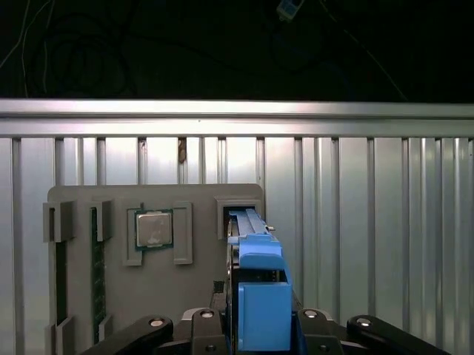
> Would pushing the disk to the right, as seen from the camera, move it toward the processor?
no
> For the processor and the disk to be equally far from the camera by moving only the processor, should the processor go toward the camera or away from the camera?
toward the camera
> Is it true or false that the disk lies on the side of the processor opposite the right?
false
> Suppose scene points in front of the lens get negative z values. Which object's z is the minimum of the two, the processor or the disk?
the processor
